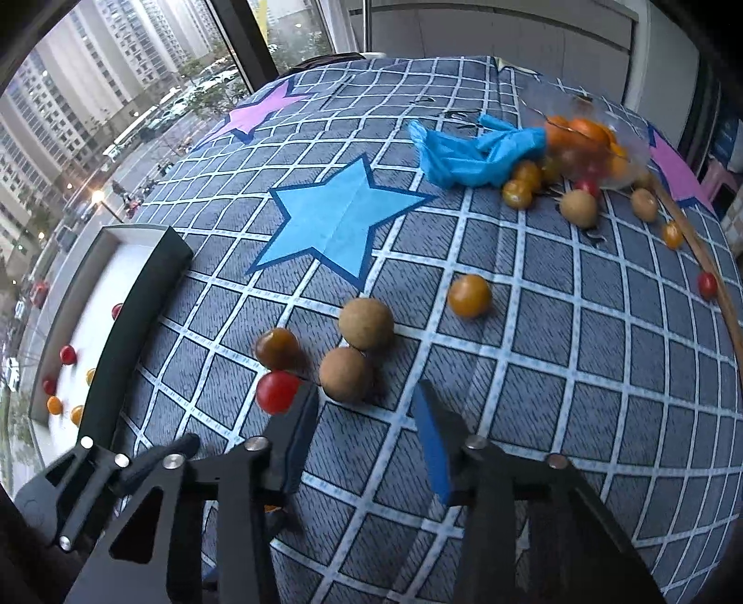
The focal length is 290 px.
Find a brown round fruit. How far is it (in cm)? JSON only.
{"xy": [365, 321], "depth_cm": 12.6}
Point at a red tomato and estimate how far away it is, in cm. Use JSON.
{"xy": [277, 389], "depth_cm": 12.4}
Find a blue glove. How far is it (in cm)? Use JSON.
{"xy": [450, 160], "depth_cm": 16.1}
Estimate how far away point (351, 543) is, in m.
0.101
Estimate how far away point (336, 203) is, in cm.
19.4
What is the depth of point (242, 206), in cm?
21.9
